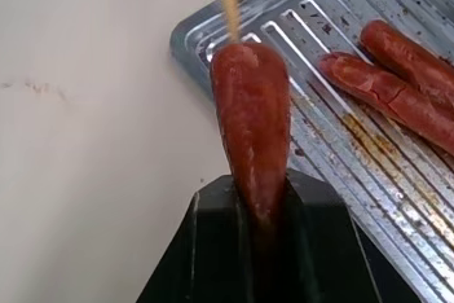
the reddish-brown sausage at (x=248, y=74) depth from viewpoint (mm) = 94
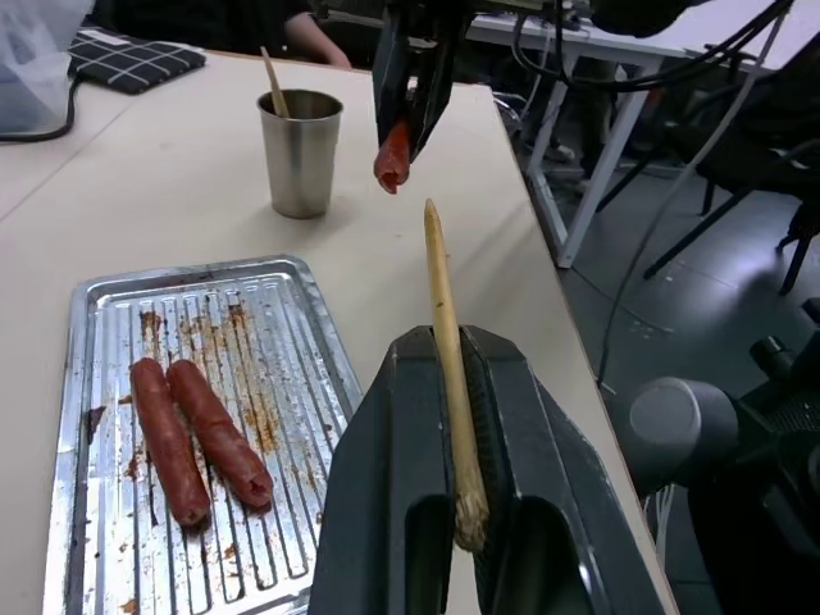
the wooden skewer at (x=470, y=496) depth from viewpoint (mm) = 64
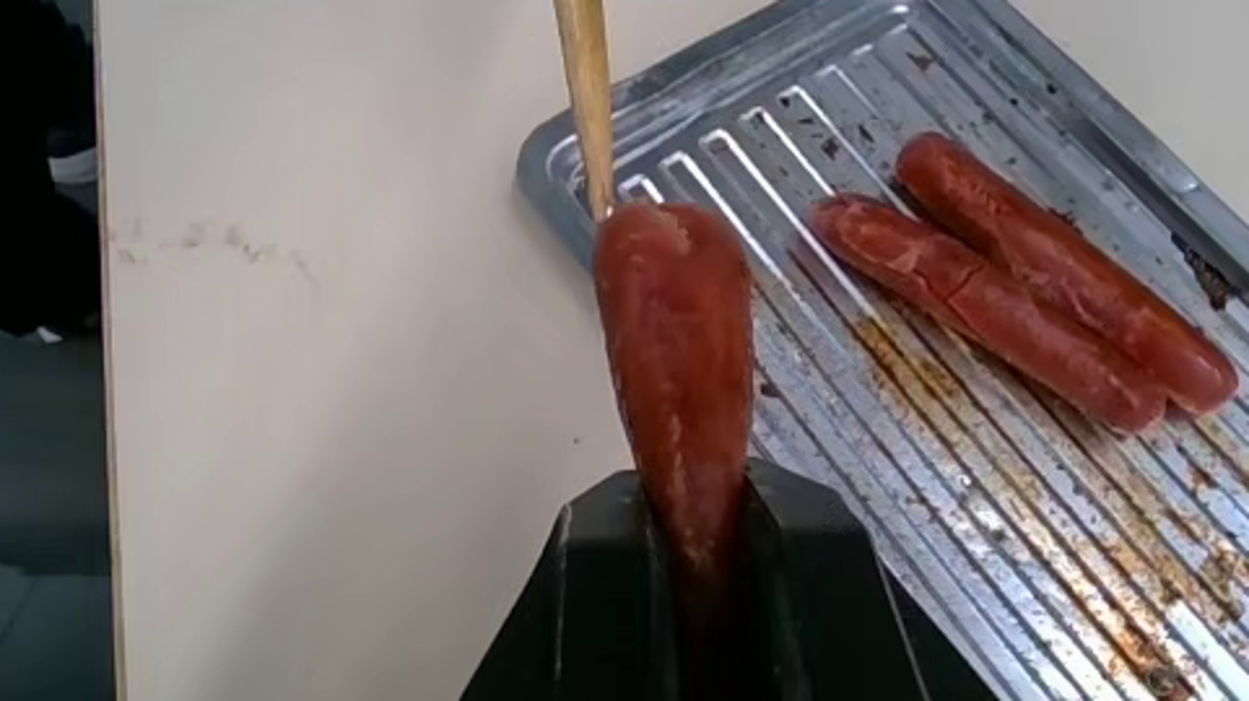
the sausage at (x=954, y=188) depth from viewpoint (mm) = 242
